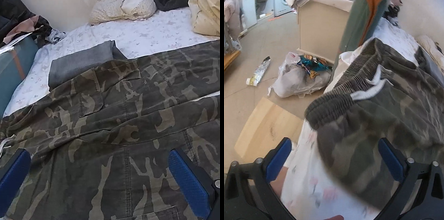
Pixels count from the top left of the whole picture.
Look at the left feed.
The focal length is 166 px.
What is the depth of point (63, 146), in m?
0.38
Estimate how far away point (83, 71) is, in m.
0.57
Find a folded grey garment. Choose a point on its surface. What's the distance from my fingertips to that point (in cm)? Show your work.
Where the fingertips would meet: pixel (100, 147), depth ~ 12.9 cm
Folded grey garment: pixel (79, 60), depth ~ 63.3 cm
Forward = object depth - fingertip depth = 63.3 - 12.9 = 50.4 cm
Right of the fingertips ~ -7.9 cm
Down from the fingertips ~ -19.8 cm
Straight-line distance = sqrt(forward**2 + right**2 + down**2) = sqrt(50.4**2 + (-7.9)**2 + (-19.8)**2) = 54.7 cm
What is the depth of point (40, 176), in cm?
34.9
